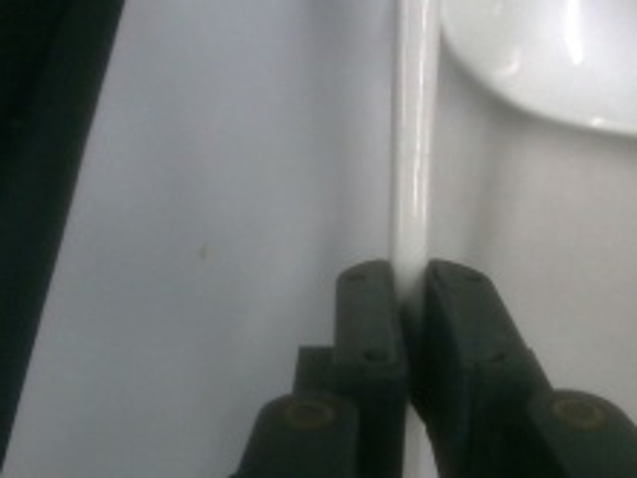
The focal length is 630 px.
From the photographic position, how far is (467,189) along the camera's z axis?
0.122 metres

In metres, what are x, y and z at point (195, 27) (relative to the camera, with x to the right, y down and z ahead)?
(-0.026, -0.046, 0.140)

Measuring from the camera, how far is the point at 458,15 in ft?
0.362

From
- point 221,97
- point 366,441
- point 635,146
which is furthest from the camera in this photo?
point 221,97

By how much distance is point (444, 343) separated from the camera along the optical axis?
8.1 centimetres

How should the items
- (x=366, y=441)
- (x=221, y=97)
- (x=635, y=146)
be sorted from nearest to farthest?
(x=366, y=441) → (x=635, y=146) → (x=221, y=97)

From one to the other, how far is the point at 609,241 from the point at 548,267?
0.046 ft

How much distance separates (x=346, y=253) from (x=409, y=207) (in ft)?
0.135

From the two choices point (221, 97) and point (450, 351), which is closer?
point (450, 351)

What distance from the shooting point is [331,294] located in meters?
0.138

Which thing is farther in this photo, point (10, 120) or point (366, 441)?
point (10, 120)

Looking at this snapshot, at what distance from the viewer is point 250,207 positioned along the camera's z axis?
0.139 m

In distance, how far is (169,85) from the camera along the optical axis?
0.462ft

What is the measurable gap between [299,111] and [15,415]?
0.316 ft

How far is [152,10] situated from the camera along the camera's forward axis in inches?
5.55

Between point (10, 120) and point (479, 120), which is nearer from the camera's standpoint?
point (479, 120)

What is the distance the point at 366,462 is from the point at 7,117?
0.403ft

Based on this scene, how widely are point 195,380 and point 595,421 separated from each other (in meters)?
0.097

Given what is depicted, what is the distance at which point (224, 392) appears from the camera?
0.140 m

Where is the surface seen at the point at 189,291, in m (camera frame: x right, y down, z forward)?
(-0.028, 0.012, 0.141)

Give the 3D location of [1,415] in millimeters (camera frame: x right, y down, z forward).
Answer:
(-74, 42, 150)

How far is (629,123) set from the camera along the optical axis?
10.6cm
